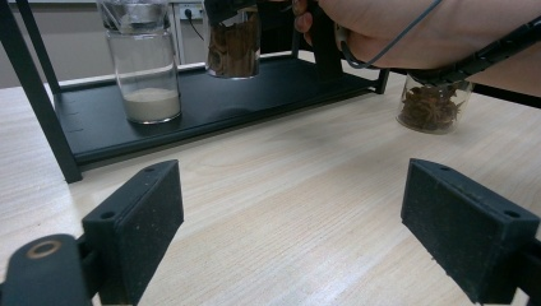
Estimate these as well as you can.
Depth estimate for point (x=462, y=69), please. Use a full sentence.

Along the camera's viewing axis, point (x=462, y=69) is 17.6 cm out.

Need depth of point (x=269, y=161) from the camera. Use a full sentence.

In this image, the depth of point (x=269, y=161) is roughly 24.2 cm.

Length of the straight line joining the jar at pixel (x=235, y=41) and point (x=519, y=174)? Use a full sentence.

Going straight from the jar at pixel (x=235, y=41) to point (x=519, y=174) covers 29.4 cm.

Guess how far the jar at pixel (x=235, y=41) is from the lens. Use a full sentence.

In camera coordinates, the jar at pixel (x=235, y=41) has a depth of 29.5 cm.

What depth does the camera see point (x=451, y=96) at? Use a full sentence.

The distance between the lens and point (x=451, y=96) is 27.6 cm.

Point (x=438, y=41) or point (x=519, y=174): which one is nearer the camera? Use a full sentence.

Of the two, point (x=438, y=41) and point (x=519, y=174), the one nearest the camera is point (x=438, y=41).

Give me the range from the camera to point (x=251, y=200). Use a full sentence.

The distance between the lens and point (x=251, y=200) is 19.8 cm.

